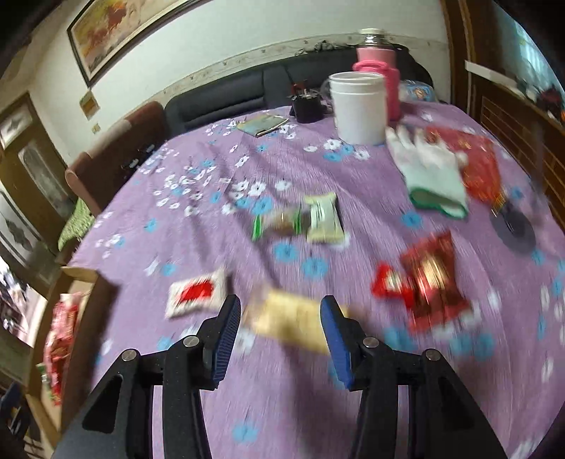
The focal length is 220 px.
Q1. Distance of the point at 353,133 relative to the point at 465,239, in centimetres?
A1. 21.0cm

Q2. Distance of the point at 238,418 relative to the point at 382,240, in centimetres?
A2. 18.8cm

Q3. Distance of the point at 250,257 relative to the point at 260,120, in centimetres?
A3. 37.7cm

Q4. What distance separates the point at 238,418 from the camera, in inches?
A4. 4.7in

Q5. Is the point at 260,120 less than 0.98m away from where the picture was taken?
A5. yes

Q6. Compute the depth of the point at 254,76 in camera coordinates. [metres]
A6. 1.043m

